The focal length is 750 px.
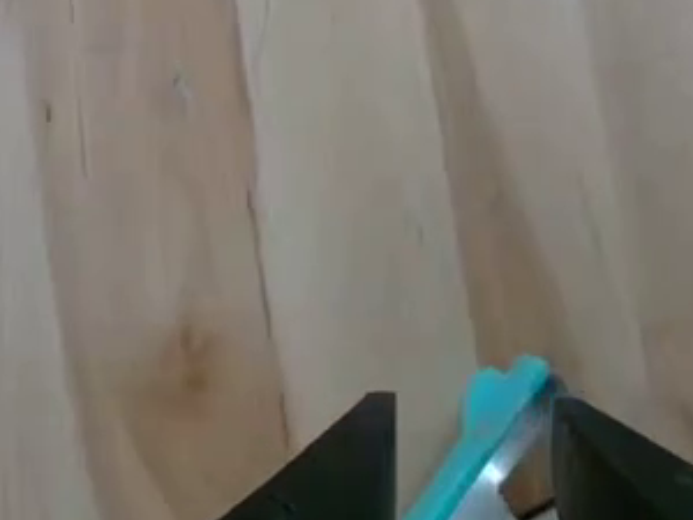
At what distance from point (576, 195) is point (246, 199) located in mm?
82

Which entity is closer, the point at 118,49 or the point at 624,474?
the point at 624,474

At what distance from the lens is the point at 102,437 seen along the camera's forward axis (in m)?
0.146

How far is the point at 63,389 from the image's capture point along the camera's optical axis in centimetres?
14.6

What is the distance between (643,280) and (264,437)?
0.103 m

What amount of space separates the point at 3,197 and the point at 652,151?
15.4cm

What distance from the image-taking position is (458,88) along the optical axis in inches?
7.09

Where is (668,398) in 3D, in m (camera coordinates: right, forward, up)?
(0.082, 0.182, -0.035)

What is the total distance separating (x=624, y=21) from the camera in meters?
0.197

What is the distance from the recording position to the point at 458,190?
0.176m

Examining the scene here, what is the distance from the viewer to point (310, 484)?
0.076 meters

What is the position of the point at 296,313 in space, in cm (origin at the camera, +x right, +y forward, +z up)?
(-1.0, 16.0, -1.1)

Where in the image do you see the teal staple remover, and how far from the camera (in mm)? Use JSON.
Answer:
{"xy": [477, 504], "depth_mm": 154}

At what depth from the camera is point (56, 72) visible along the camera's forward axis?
0.512 ft

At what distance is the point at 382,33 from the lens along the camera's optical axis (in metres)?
0.177

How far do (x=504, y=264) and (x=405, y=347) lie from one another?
1.26 inches
